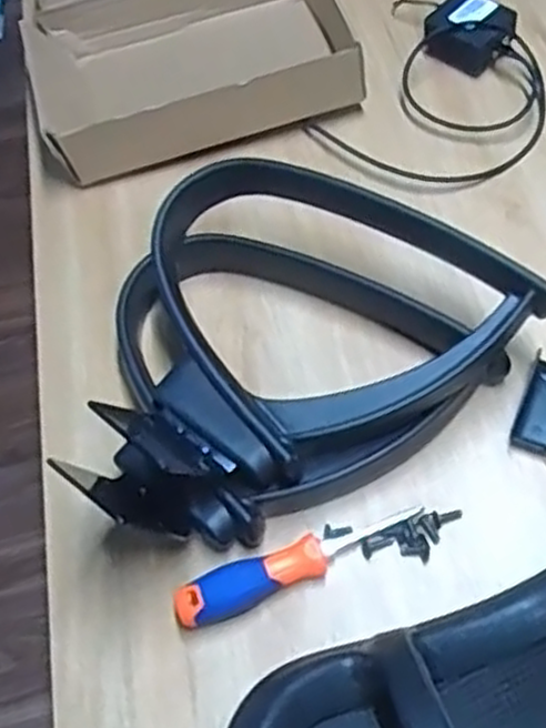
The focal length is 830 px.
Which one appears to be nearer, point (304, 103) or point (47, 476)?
point (47, 476)

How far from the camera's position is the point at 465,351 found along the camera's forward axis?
1.975 ft

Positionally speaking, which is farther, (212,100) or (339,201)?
(212,100)

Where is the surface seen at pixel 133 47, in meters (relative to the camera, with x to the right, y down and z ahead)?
(-0.164, -0.374, 0.961)

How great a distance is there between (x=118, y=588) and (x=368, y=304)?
0.973ft

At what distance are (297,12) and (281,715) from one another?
2.501 feet

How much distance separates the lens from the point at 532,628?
0.557 metres

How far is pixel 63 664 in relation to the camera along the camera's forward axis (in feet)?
2.056

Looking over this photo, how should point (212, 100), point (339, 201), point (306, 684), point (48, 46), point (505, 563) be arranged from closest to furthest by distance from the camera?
point (306, 684) → point (505, 563) → point (339, 201) → point (212, 100) → point (48, 46)

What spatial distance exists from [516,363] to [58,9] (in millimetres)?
650

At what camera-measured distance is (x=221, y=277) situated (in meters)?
0.749

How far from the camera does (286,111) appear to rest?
0.819 meters

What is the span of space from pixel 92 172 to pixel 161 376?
285 millimetres

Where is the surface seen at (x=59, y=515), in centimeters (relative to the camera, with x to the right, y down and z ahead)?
(-16.3, 11.5, 67.3)

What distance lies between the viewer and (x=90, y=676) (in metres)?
0.615

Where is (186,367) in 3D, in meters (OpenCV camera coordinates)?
(-0.064, 0.002, 0.638)

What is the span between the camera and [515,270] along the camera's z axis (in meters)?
0.613

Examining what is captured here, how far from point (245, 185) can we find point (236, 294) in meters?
0.099

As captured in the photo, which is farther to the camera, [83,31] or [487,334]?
[83,31]

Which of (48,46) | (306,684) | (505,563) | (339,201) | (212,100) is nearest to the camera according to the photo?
(306,684)

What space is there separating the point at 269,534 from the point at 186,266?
0.818 feet

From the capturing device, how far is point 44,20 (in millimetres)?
935

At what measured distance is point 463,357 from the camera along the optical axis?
1.972 feet
